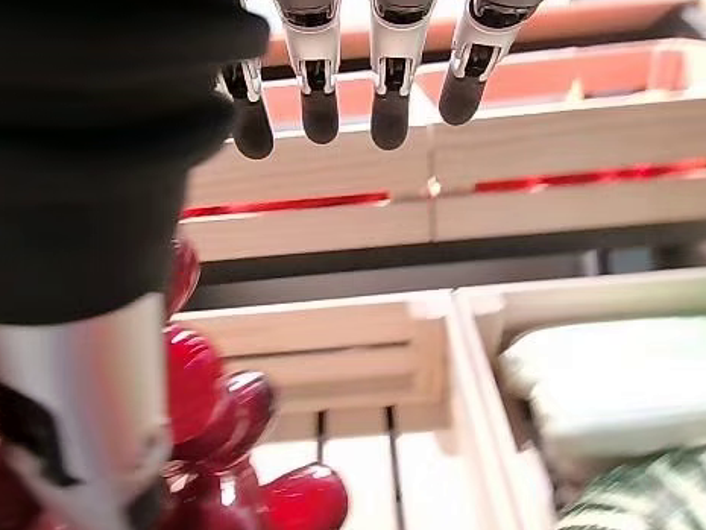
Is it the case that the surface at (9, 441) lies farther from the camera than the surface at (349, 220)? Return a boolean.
false

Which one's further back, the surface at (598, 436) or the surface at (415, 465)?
the surface at (415, 465)

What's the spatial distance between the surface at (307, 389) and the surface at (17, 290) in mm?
493 millimeters

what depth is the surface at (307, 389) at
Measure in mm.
541 millimeters

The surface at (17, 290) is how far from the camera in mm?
68 millimeters

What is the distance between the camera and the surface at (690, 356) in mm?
409 millimeters

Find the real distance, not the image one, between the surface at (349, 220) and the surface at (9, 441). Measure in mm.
425 millimeters

